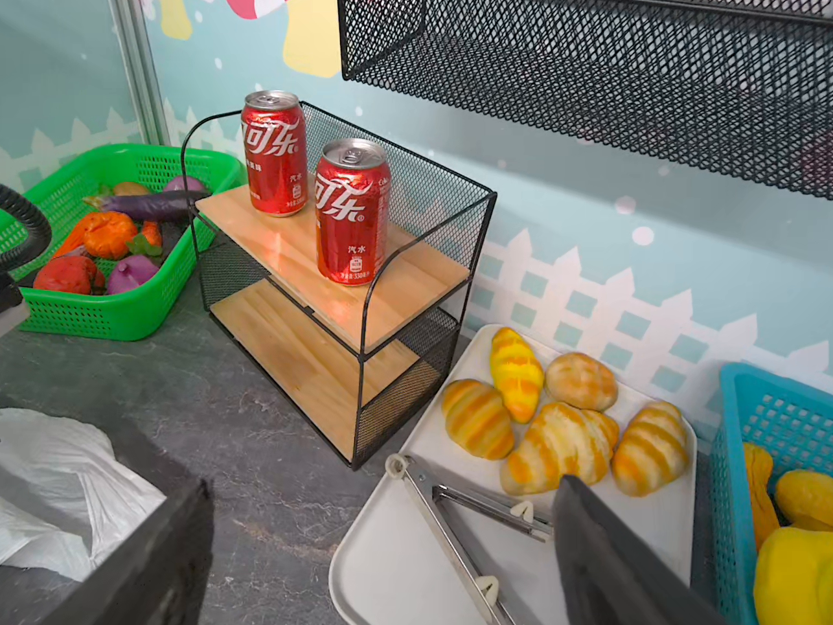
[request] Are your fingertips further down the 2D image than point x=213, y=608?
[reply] no
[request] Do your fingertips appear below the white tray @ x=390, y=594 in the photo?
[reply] no
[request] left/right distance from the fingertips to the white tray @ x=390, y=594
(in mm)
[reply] 10 right
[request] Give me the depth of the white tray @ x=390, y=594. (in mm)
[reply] 364
